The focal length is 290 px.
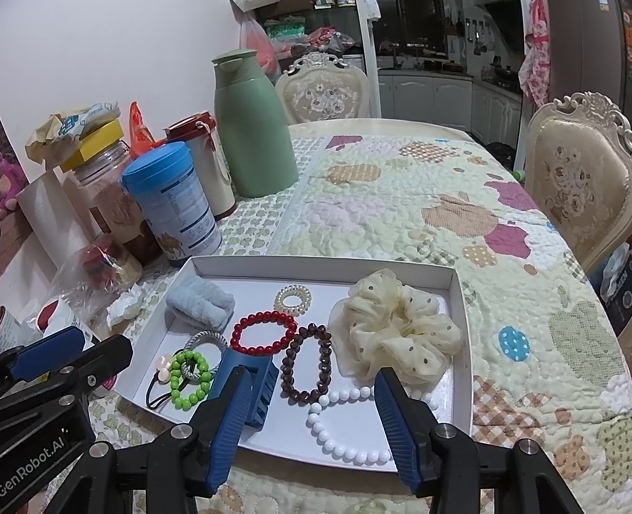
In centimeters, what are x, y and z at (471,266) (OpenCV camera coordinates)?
(19.7, 0.7, 33.4)

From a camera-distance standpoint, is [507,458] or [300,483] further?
[300,483]

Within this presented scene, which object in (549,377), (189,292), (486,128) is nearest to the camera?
(549,377)

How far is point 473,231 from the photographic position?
389 millimetres

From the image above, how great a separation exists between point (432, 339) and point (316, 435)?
5.12 inches

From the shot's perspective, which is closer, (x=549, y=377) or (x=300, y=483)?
(x=300, y=483)

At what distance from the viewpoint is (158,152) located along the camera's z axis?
350 millimetres

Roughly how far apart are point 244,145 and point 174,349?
1.179 ft

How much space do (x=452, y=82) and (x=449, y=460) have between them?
11.735ft

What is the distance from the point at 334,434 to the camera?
0.685ft

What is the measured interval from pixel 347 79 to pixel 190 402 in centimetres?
152.5

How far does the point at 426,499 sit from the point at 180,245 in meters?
0.424

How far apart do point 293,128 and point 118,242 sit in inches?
27.32

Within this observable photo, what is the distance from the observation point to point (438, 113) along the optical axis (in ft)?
9.342

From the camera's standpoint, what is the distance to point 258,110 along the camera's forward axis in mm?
455

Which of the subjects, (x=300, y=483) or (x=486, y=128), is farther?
(x=486, y=128)

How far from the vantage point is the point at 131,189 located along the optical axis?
332mm

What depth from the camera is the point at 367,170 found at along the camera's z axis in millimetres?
571

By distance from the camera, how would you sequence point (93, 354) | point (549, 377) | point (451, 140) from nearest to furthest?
point (93, 354) → point (549, 377) → point (451, 140)

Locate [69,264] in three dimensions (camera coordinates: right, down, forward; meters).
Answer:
(-0.371, -0.005, 0.328)

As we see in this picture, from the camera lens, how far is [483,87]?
2287mm

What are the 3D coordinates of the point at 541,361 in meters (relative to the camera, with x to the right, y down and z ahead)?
(0.236, 0.096, 0.222)

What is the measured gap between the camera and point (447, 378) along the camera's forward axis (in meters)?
0.232
